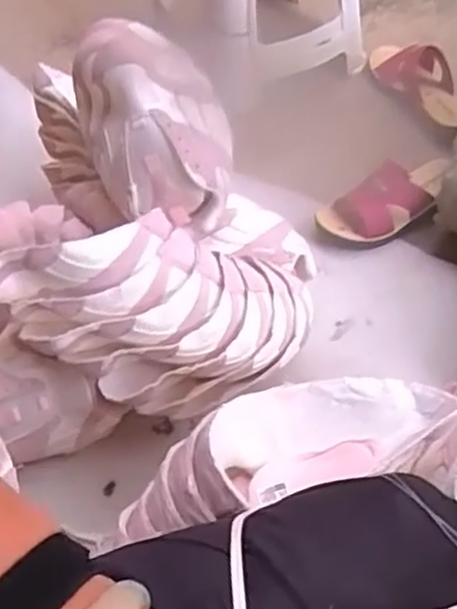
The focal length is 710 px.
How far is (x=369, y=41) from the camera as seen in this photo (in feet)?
4.111

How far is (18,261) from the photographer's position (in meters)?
0.676

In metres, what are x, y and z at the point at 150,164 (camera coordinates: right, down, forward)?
(-0.080, -0.144, 0.760)

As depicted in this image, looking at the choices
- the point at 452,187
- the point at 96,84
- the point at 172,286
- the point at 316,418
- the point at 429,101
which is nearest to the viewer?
the point at 316,418

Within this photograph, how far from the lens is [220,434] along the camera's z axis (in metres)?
0.589

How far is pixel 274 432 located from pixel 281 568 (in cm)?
24.1

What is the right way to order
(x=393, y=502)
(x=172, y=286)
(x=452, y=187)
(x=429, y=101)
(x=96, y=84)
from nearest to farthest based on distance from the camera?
(x=393, y=502)
(x=172, y=286)
(x=96, y=84)
(x=452, y=187)
(x=429, y=101)

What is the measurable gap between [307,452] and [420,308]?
1.232 feet

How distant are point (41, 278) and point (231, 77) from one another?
0.592 metres

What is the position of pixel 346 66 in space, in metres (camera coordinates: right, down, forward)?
(0.193, -0.385, 1.184)

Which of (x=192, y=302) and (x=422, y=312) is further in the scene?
(x=422, y=312)

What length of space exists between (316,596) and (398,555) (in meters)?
0.051

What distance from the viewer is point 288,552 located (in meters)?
0.369

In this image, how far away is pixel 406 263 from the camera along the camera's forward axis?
0.943 m

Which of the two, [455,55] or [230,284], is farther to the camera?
[455,55]

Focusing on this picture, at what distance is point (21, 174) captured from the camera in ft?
3.916

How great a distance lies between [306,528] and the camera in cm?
38.3

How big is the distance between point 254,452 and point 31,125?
2.685 feet

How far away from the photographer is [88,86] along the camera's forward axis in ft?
2.617

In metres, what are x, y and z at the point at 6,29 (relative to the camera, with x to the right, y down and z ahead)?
(-0.431, -0.535, 1.464)

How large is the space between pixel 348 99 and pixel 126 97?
20.59 inches

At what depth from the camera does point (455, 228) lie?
0.920 m

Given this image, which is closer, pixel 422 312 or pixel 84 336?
pixel 84 336
